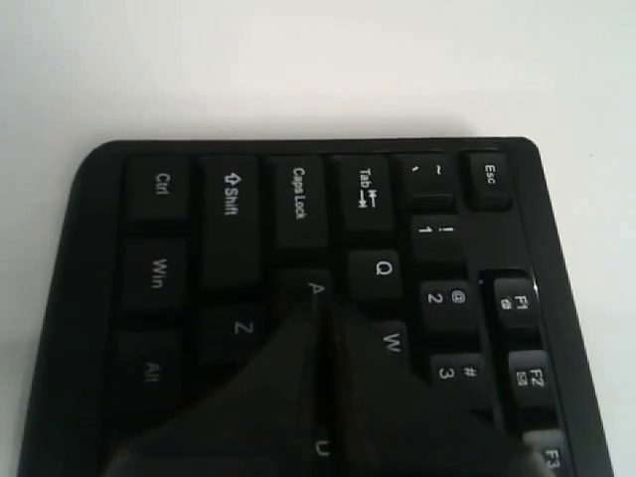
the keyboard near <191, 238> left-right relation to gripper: left
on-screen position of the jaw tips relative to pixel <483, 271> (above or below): below
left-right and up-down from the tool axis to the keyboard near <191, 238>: 35 mm to the left and 23 mm up
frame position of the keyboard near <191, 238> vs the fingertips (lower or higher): higher
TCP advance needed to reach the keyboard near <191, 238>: 20 mm
